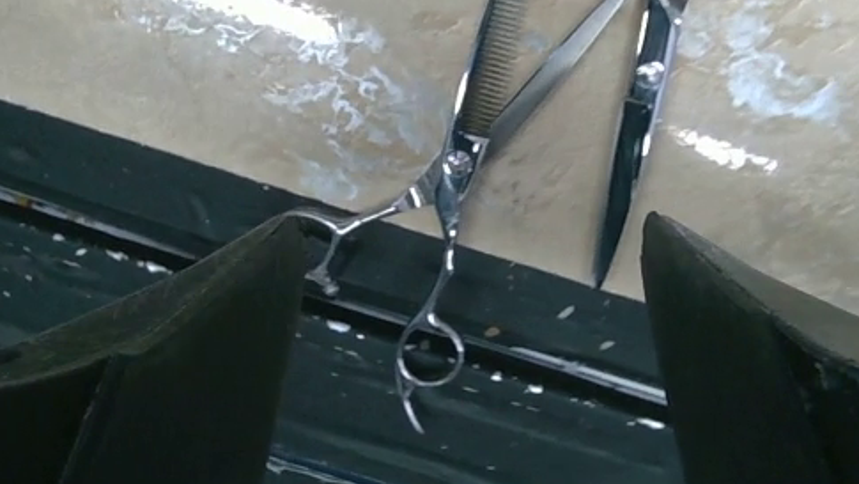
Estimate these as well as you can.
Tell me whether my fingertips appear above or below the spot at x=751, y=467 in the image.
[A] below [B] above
[B] above
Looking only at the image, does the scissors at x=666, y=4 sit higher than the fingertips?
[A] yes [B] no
[A] yes
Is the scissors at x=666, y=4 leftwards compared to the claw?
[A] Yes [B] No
[B] No
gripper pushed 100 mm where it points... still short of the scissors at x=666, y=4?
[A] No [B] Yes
[A] No
